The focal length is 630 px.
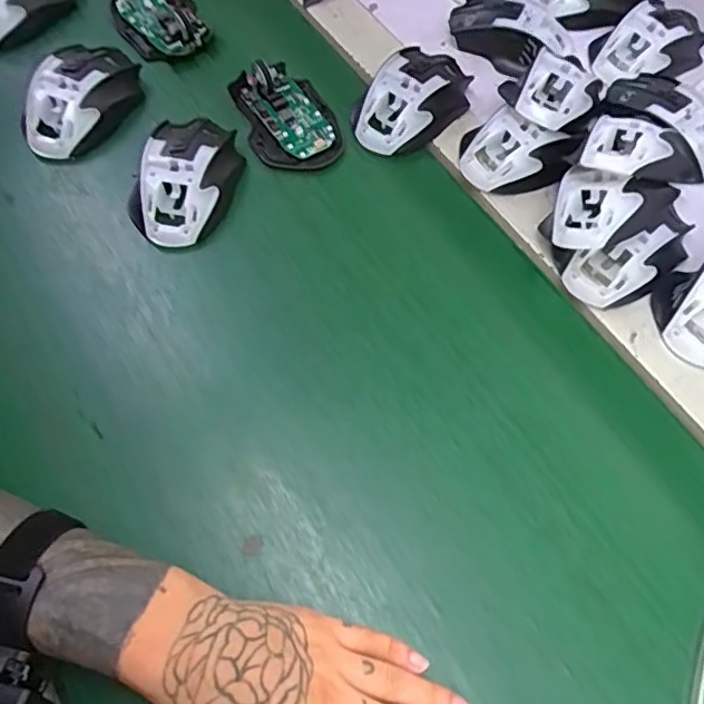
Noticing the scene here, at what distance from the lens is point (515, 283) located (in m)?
0.493

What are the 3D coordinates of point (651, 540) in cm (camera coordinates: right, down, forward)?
(18.2, 11.5, 38.2)

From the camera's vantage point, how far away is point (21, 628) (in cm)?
29.7

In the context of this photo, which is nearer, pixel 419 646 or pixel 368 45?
pixel 419 646

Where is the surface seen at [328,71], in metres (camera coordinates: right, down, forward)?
(-0.027, -0.315, 0.705)

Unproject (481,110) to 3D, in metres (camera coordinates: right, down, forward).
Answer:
(0.117, -0.217, 0.563)

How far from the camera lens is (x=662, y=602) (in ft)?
1.201

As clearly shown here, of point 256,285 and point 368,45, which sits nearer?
point 256,285

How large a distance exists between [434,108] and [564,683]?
0.419 m

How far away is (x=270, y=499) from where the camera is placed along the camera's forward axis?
386mm

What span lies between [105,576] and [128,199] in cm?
29.2

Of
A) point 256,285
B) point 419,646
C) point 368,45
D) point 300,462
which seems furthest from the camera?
point 368,45

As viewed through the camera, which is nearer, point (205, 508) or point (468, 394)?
point (205, 508)

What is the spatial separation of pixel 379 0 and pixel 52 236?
1.256ft

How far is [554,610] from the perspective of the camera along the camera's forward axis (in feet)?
1.200

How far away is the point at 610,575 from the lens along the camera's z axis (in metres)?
0.374

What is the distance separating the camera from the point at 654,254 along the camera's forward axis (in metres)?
0.437

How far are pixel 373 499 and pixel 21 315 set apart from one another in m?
0.278

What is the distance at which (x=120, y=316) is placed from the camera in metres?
0.442

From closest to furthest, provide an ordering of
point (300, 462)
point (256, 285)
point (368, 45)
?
1. point (300, 462)
2. point (256, 285)
3. point (368, 45)

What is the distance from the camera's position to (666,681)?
0.348 metres

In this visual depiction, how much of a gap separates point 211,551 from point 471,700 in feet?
0.553

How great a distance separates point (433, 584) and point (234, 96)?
0.416 meters
